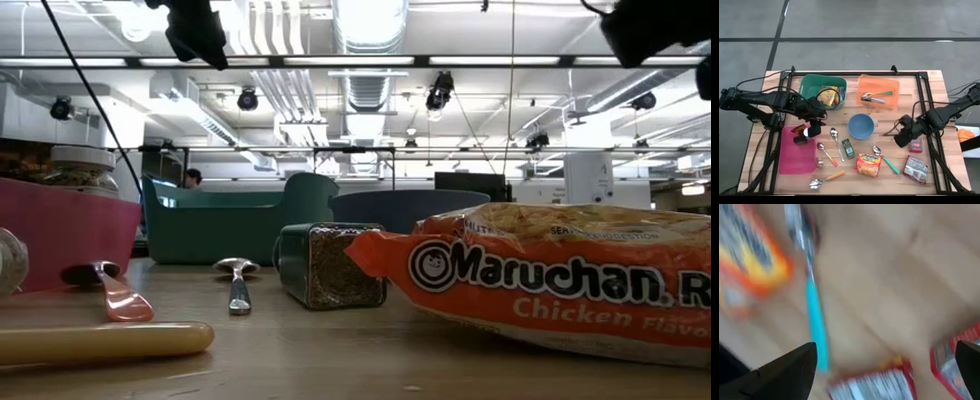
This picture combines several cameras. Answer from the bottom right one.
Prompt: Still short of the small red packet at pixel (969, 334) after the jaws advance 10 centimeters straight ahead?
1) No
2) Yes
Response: 1

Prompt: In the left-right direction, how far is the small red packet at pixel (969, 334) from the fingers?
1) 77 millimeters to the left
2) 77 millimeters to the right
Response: 2

